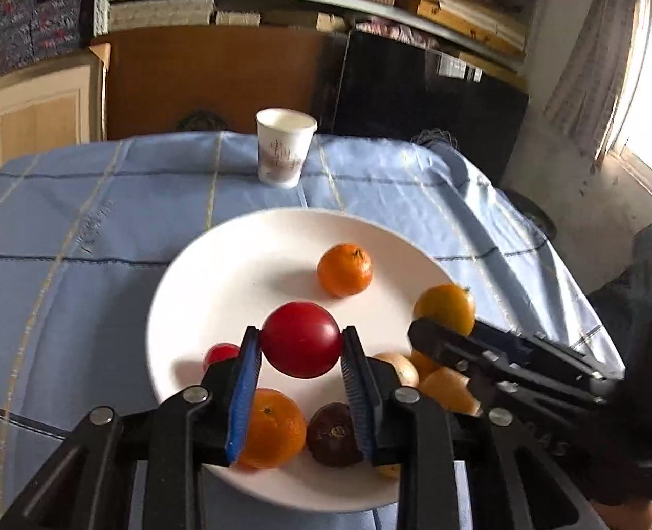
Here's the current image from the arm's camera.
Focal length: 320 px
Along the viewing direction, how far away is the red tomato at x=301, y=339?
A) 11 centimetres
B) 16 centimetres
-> A
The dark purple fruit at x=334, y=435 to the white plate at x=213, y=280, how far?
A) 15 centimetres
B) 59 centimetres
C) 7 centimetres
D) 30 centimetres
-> A
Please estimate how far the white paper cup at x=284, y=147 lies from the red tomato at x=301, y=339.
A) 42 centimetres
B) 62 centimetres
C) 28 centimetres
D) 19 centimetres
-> C
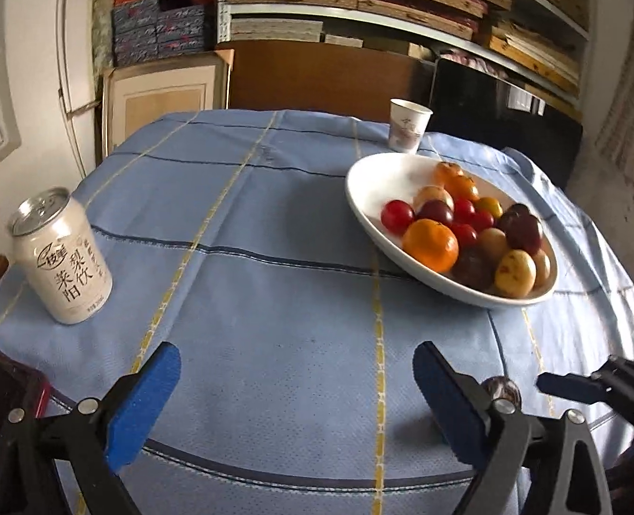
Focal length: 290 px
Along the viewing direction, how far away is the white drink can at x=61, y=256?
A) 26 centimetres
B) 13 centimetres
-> B
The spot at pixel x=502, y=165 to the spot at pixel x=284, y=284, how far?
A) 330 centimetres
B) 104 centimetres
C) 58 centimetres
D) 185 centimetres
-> C
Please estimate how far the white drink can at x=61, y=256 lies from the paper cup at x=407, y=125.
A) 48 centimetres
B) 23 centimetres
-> A
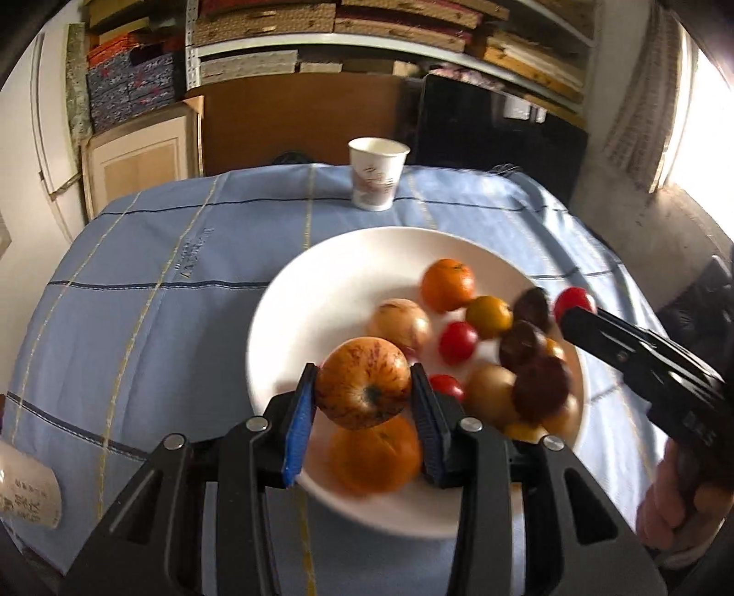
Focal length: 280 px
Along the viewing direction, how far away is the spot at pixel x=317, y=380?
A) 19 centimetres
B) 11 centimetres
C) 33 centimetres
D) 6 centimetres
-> B
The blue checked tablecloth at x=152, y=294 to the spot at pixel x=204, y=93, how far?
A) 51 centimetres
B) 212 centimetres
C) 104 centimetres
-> C
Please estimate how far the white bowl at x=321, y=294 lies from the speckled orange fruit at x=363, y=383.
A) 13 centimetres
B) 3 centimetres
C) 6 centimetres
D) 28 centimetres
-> A
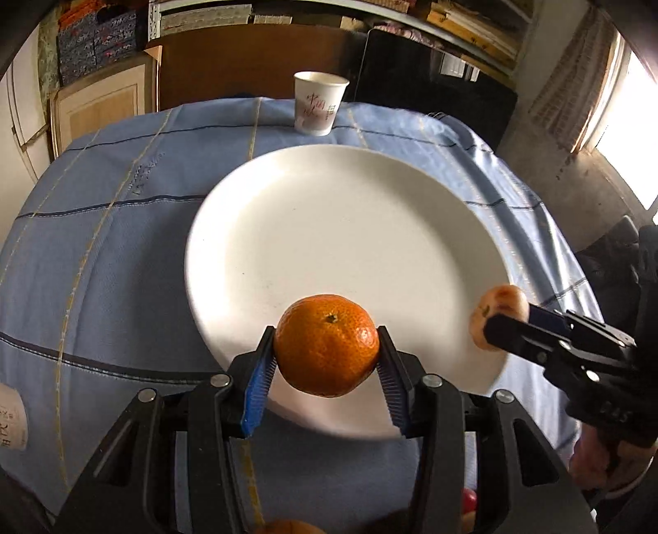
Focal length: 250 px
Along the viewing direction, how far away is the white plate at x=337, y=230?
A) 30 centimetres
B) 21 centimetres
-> B
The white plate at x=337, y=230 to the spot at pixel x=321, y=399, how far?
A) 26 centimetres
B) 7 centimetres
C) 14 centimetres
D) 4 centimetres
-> C
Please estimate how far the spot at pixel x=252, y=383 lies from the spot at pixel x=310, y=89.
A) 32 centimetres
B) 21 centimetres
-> A
